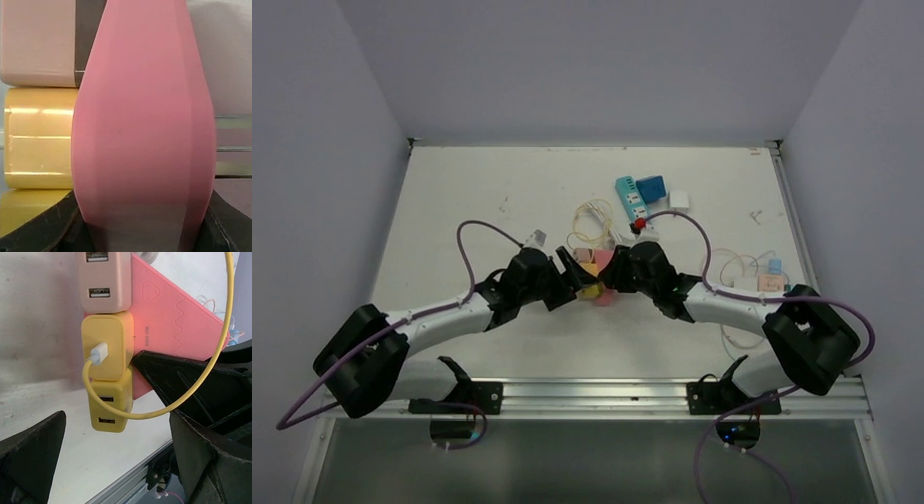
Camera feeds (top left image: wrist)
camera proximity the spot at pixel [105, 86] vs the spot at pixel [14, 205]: the spot at pixel [105, 86]
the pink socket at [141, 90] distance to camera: 0.088 metres
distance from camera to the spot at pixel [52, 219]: 0.096 metres
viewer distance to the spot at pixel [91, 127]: 0.084 metres
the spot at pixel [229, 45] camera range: 0.194 metres
